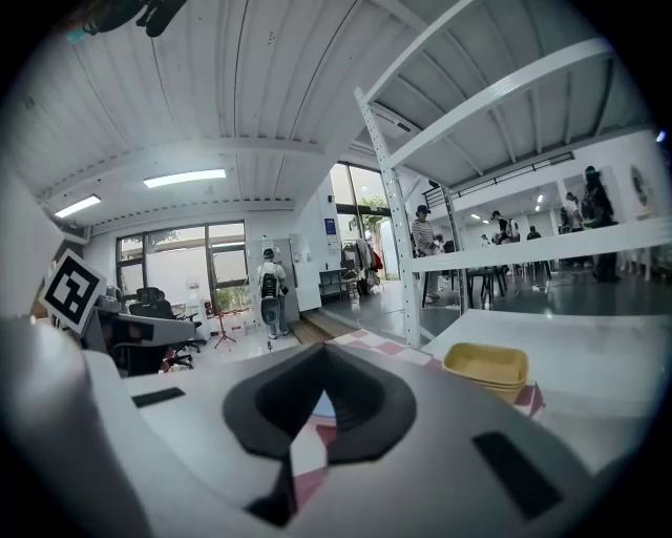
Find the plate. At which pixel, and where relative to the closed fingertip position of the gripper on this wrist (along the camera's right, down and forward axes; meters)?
(320, 410), offset (-0.006, 0.226, 0.145)

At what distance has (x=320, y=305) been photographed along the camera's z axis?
3.363 meters

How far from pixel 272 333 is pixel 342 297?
1963 millimetres

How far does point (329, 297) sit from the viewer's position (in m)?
3.786

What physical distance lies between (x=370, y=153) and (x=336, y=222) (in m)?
3.527

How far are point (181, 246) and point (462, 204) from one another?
903.1cm

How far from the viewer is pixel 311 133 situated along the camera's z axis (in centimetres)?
176.6

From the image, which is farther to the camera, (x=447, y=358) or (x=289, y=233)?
(x=289, y=233)

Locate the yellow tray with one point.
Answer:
[484,368]

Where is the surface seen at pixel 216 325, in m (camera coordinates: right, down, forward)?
(-2.308, 1.182, 2.827)

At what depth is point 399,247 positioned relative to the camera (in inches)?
23.00

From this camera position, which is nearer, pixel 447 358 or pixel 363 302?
pixel 447 358

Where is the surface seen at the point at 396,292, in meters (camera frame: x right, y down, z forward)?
(1.667, 0.581, 3.639)

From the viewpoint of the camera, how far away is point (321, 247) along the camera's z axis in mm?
3985

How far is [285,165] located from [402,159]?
2.498 metres

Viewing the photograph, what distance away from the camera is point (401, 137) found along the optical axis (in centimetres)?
449.0

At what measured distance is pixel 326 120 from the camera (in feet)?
5.092

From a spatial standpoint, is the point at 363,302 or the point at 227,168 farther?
the point at 363,302

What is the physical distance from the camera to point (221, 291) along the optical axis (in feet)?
10.431
